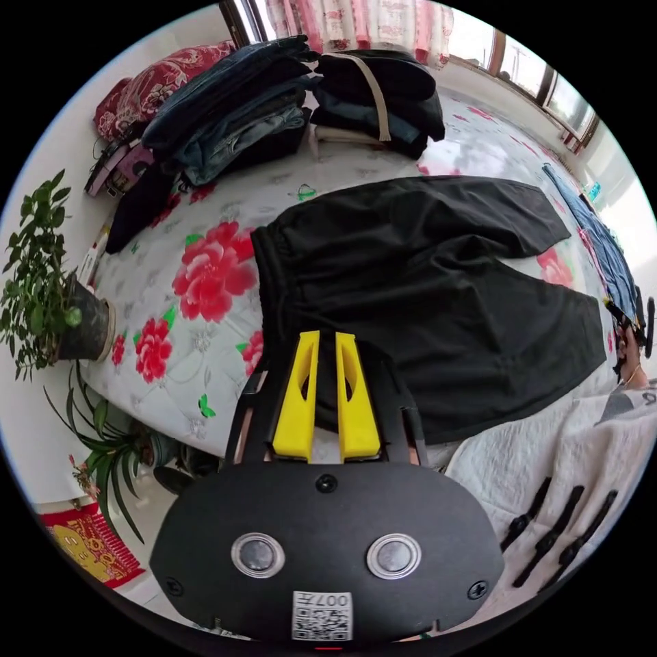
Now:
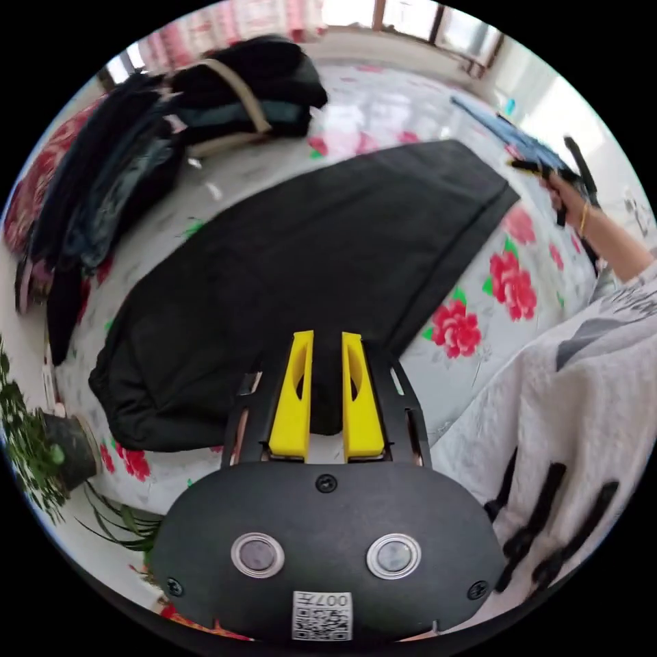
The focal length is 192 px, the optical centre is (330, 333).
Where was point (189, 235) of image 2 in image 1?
[301, 198]
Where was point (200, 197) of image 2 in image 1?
[316, 171]
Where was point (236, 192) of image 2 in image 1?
[348, 180]
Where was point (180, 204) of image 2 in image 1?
[295, 169]
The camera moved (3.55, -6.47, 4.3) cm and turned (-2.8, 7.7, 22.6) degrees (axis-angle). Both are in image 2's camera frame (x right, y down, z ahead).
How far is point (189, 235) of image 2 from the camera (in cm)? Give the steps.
In image 1: (301, 198)
Lens distortion: too large to triangulate
Estimated depth ≈ 24.6 cm
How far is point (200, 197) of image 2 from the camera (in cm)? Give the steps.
In image 1: (316, 171)
Lens distortion: too large to triangulate
Estimated depth ≈ 25.7 cm
